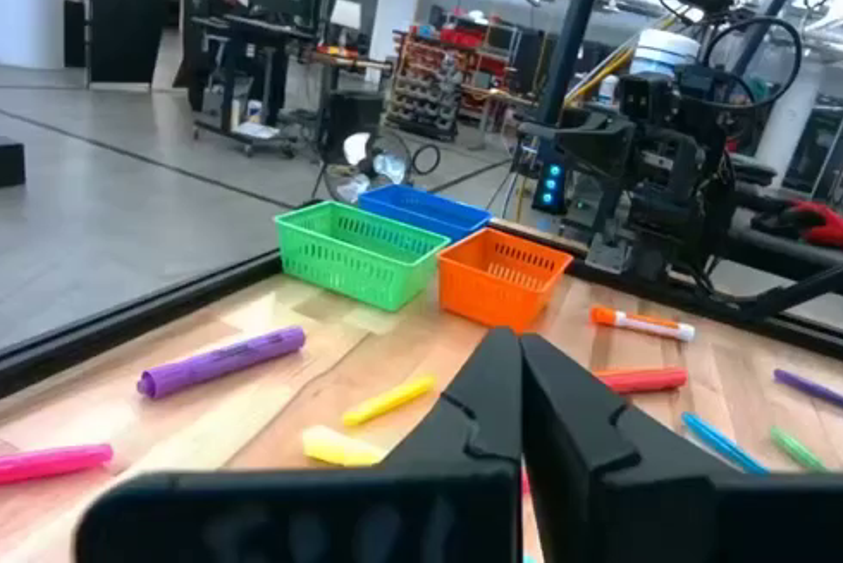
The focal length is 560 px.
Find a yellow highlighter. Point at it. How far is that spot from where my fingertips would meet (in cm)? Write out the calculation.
Where the fingertips would meet: at (524, 355), depth ≈ 11.0 cm
Yellow highlighter: at (393, 396), depth ≈ 31.5 cm
Forward = object depth − fingertip depth = 31.5 − 11.0 = 20.5 cm
Right of the fingertips ≈ -5.5 cm
Down from the fingertips ≈ 5.9 cm
Distance = √(forward² + right² + down²) = √(20.5² + (-5.5)² + 5.9²) = 22.0 cm
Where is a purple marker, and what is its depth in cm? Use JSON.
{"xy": [164, 379], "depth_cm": 28.3}
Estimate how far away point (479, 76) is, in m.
3.390
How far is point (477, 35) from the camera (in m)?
3.347
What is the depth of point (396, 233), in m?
0.510
